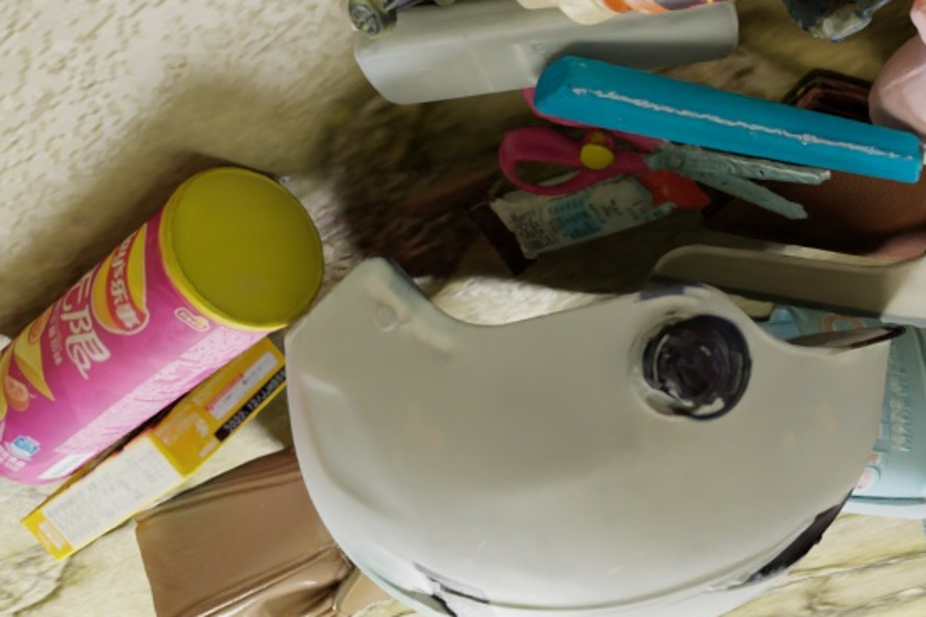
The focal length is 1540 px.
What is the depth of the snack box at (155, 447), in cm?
77.2
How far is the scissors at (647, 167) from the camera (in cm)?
60.8
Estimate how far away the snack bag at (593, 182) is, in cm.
65.8
